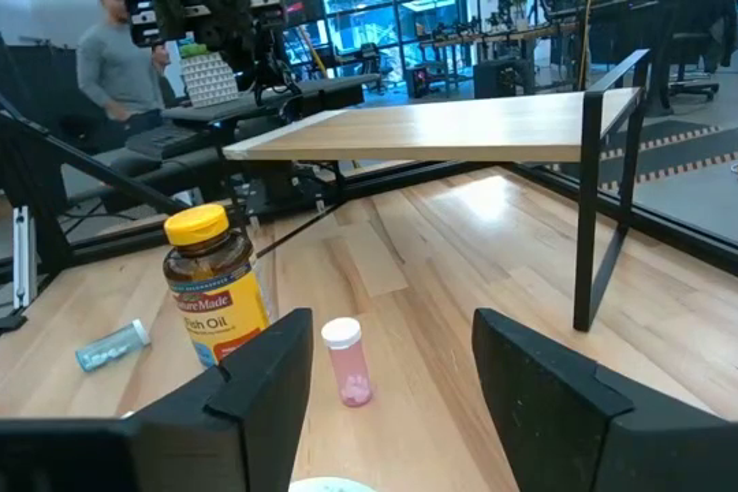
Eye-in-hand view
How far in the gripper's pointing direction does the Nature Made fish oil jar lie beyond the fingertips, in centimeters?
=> Around 19.9 cm forward.
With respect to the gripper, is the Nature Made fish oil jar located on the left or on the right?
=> That's left.
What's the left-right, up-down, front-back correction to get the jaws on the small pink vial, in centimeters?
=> That's 2.0 cm to the left, 10.1 cm down and 15.8 cm forward.
